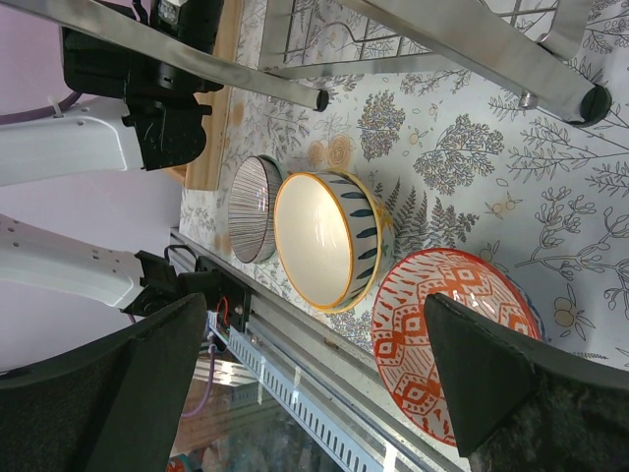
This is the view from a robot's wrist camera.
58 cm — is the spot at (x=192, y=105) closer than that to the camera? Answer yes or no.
Yes.

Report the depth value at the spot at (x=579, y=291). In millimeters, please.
223 mm.

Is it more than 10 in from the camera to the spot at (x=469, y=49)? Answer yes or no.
No.

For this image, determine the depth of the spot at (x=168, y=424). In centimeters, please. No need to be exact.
9 cm.

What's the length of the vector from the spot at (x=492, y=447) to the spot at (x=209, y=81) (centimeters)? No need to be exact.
35 cm.

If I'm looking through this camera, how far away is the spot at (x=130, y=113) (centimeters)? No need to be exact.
35 cm.

